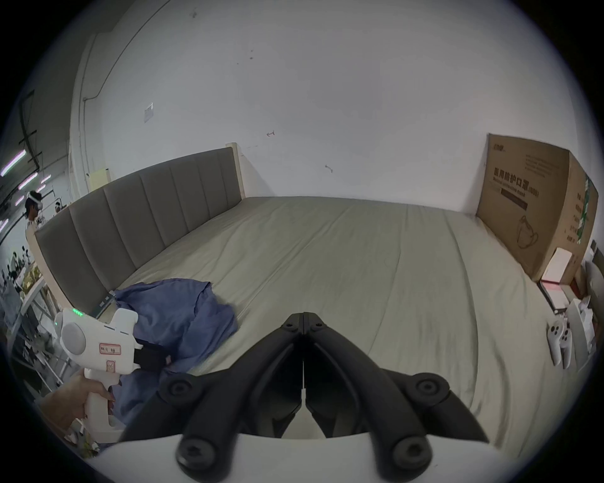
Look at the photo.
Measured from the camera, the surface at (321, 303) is 36.1 centimetres away.
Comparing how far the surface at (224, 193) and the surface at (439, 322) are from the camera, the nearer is the surface at (439, 322).
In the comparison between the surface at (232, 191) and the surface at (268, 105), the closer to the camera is the surface at (268, 105).
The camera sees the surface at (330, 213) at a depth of 77.2 centimetres.
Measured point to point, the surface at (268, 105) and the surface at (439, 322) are 119.4 centimetres apart.
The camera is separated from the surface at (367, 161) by 84.0 centimetres.
